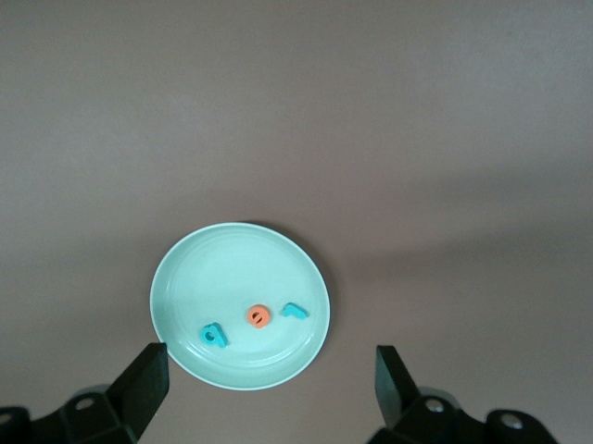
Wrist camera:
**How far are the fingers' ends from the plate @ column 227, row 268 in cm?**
24.8

